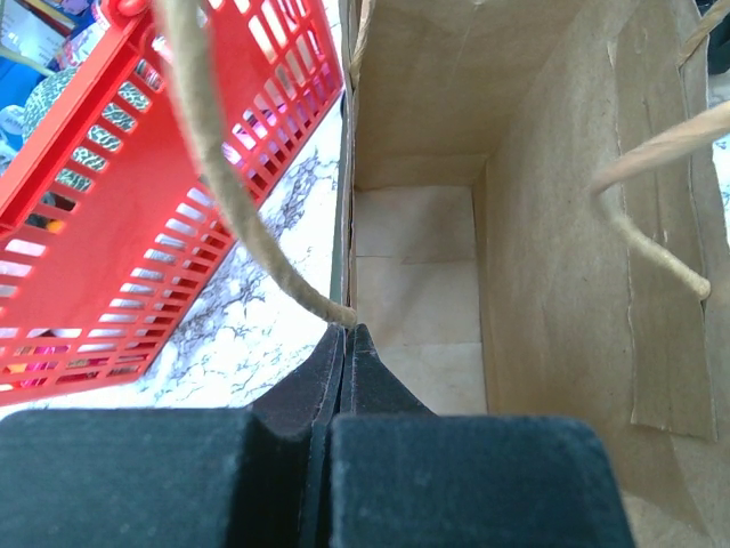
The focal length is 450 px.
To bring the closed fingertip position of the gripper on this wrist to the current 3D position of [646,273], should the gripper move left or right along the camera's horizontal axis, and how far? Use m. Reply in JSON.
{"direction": "right", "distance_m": 0.111}

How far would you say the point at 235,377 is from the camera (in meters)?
0.431

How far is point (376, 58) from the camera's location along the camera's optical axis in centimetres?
21.7

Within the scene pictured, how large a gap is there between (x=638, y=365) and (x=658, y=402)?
16 millimetres

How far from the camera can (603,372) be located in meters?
0.196

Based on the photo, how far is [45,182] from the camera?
0.244 meters

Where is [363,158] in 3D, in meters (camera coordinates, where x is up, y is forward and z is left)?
(0.085, 0.314, 0.003)

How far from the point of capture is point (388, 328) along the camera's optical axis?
0.359 m

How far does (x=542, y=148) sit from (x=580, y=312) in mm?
91

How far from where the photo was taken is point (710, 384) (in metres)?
0.138

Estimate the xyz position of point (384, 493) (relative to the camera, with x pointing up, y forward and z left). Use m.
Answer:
(-0.015, 0.030, -0.001)

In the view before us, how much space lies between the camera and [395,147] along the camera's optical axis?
30.2 cm

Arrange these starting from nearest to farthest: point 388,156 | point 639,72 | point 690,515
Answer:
point 690,515 → point 639,72 → point 388,156

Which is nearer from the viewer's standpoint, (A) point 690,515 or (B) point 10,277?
(A) point 690,515

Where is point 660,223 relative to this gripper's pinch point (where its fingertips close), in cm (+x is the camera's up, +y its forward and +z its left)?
(3.9, 0.9, -11.1)

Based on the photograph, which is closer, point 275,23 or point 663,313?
point 663,313

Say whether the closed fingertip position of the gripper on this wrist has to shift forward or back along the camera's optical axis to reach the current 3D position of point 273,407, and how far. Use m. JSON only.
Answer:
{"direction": "back", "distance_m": 0.069}

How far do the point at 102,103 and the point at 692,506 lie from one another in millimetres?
323

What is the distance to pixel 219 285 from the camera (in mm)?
457

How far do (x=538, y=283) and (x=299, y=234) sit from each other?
25.7 centimetres

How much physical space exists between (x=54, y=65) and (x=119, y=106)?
0.706 feet

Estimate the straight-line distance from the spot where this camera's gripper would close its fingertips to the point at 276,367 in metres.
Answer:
0.292

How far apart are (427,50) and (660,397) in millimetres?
179

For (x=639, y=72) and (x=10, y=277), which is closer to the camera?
(x=639, y=72)

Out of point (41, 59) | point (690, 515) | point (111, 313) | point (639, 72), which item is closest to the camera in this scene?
point (690, 515)

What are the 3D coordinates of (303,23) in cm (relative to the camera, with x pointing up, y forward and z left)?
(20.4, 35.3, 5.1)

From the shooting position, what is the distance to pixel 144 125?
11.18 inches
